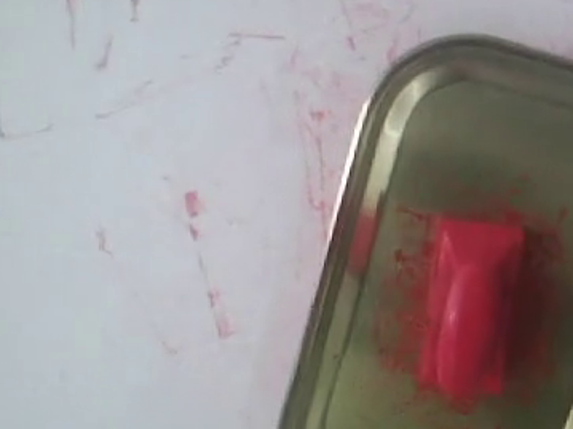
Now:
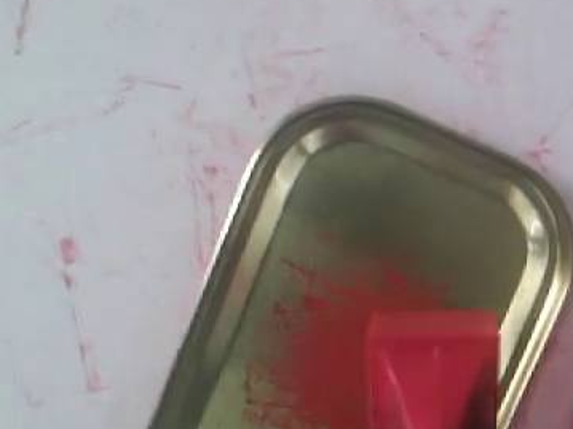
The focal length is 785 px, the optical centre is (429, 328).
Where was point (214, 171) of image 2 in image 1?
[320, 116]
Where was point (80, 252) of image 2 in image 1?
[204, 204]
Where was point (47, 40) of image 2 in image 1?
[159, 5]
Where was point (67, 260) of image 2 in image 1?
[192, 213]
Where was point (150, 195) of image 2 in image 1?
[263, 145]
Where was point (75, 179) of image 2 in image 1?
[194, 135]
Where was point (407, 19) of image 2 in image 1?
out of view
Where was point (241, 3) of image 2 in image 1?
out of view
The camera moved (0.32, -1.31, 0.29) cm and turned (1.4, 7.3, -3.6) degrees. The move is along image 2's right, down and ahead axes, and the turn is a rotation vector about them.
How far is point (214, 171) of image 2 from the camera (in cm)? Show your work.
In image 1: (320, 116)
Lens distortion: small
Corrected for the turn = (320, 116) rotated by (-1.4, -7.3, 3.6) degrees = (230, 122)
Parallax in y = 122 - 171 = -49 px
Pixels from centre = 122 - 328 = -206 px
Depth = (focal length * move down - pixels from centre * move ahead) / parallax = (785 * (-1.31) - (-206) * 0.29) / (-49) = (-1028.35 - (-59.74)) / (-49) = -968.61 / (-49) = 19.8 cm
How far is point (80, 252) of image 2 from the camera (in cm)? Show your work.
In image 1: (204, 204)
Lens distortion: small
Corrected for the turn = (204, 204) rotated by (-1.4, -7.3, 3.6) degrees = (100, 201)
Parallax in y = 201 - 252 = -51 px
Pixels from centre = 201 - 328 = -127 px
Depth = (focal length * move down - pixels from centre * move ahead) / parallax = (785 * (-1.31) - (-127) * 0.29) / (-51) = (-1028.35 - (-36.83)) / (-51) = -991.52 / (-51) = 19.4 cm
